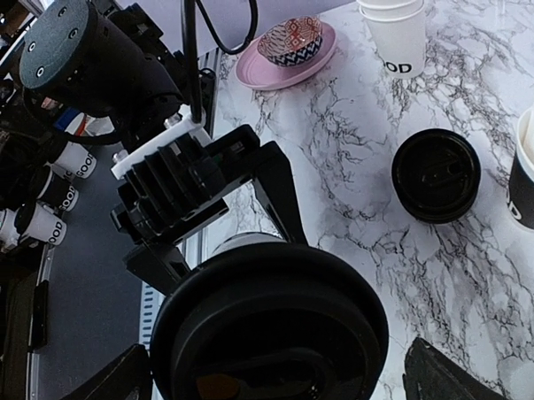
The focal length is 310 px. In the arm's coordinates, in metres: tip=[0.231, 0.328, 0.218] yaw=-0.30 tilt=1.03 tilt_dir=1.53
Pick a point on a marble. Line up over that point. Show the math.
Marble: at (475, 285)
Where the gripper would land: (279, 365)
Gap right in the picture ≈ 0.119 m
Gap up in the picture ≈ 0.056 m
Picture right, in the arm's axes = (cos(yaw), sin(yaw)) = (cos(-0.30), sin(-0.30)) = (0.955, -0.296)
Picture up, in the arm's axes = (-sin(yaw), cos(yaw)) = (0.296, 0.955)
Move = gap right * picture right + gap up * picture up = 0.119 * (0.955, -0.296) + 0.056 * (0.296, 0.955) = (0.130, 0.018) m
Target = tip + move = (0.231, 0.328) + (0.130, 0.018) = (0.361, 0.346) m
Length of the move = sqrt(0.130^2 + 0.018^2) = 0.131 m
Lined up before the move (within 0.02 m)? 0.131 >= 0.02, so no
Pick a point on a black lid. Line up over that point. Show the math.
Black lid: at (436, 167)
Where the gripper would land: (279, 365)
Gap right in the picture ≈ 0.105 m
Gap up in the picture ≈ 0.174 m
Picture right, in the arm's axes = (cos(yaw), sin(yaw)) = (cos(-0.30), sin(-0.30)) = (0.955, -0.296)
Picture up, in the arm's axes = (-sin(yaw), cos(yaw)) = (0.296, 0.955)
Move = gap right * picture right + gap up * picture up = 0.105 * (0.955, -0.296) + 0.174 * (0.296, 0.955) = (0.152, 0.135) m
Target = tip + move = (0.231, 0.328) + (0.152, 0.135) = (0.383, 0.463) m
Length of the move = sqrt(0.152^2 + 0.135^2) = 0.203 m
Lined up before the move (within 0.02 m)? 0.203 >= 0.02, so no
